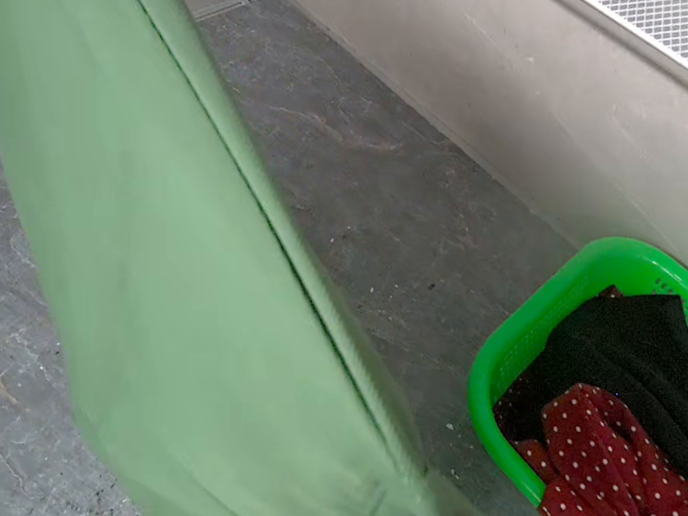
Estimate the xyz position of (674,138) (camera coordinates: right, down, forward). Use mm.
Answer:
(317, -107, 454)

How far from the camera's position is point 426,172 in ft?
2.102

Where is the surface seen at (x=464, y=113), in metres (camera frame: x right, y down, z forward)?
(0.159, -0.175, 0.662)

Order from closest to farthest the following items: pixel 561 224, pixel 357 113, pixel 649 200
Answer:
pixel 649 200 < pixel 561 224 < pixel 357 113

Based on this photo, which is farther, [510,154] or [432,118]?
[432,118]

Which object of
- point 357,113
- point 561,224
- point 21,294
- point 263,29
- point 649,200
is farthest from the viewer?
point 263,29

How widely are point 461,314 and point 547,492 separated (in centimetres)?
21.6

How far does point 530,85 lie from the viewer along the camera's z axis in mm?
560

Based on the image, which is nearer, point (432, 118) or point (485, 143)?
point (485, 143)

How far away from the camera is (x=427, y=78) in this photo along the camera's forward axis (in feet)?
2.248

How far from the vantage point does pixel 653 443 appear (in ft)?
1.197

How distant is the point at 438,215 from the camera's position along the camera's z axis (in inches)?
23.87

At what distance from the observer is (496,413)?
45.8cm

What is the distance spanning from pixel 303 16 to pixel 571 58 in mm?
429

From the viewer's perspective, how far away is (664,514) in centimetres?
34.7

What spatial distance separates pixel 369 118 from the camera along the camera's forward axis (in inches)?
27.07

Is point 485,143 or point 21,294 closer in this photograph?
point 21,294

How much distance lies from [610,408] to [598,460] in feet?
0.167

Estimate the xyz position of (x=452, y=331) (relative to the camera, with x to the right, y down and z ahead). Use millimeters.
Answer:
(113, 70, 529)

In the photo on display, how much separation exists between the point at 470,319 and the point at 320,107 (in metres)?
0.329

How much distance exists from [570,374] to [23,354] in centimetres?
46.9

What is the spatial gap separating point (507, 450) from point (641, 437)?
0.102 m

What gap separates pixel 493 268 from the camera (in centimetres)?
56.9
